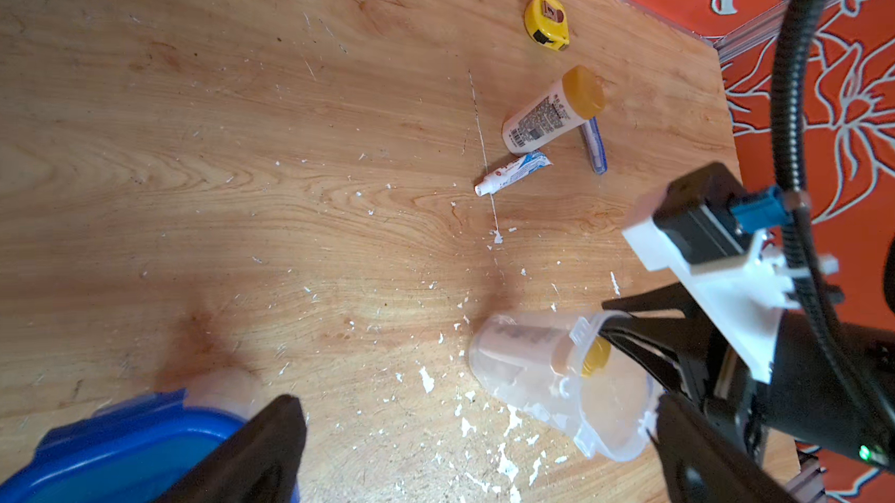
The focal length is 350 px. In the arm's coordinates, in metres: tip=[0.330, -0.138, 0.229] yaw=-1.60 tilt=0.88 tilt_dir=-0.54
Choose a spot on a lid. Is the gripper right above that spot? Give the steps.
Lid: at (107, 461)
Going straight down, the gripper lands at: (340, 349)
Offset right in the picture ≈ -0.089 m
Offset up in the picture ≈ -0.016 m
Picture right, in the arm's axes = (cos(yaw), sin(yaw)) = (cos(-1.60), sin(-1.60)) = (-0.029, -1.000)
Picture up, in the arm's axes = (-sin(yaw), cos(yaw)) = (1.000, -0.029)
Move = offset right · picture right + offset up · picture up = -0.089 · (-0.029, -1.000) + (-0.016) · (1.000, -0.029) = (-0.013, 0.089) m
Target = tip + move = (0.330, -0.138) + (-0.013, 0.089) = (0.317, -0.049) m
Length of the move = √((-0.013)² + 0.089²) = 0.090 m
Lined up (within 0.02 m)? 0.090 ≥ 0.02, so no
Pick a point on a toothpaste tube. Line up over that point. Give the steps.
Toothpaste tube: at (527, 163)
Going straight down, the gripper lands at: (340, 349)
Offset right in the picture ≈ 0.169 m
Offset up in the picture ≈ 0.169 m
Picture right, in the arm's axes = (cos(yaw), sin(yaw)) = (cos(-1.60), sin(-1.60)) = (-0.029, -1.000)
Picture up, in the arm's axes = (-sin(yaw), cos(yaw)) = (1.000, -0.029)
Move = offset right · picture right + offset up · picture up = 0.169 · (-0.029, -1.000) + 0.169 · (1.000, -0.029) = (0.164, -0.174) m
Target = tip + move = (0.330, -0.138) + (0.164, -0.174) = (0.494, -0.312) m
Length of the move = √(0.164² + (-0.174)²) = 0.239 m
Lined up already (within 0.02 m)? 0.239 ≥ 0.02, so no
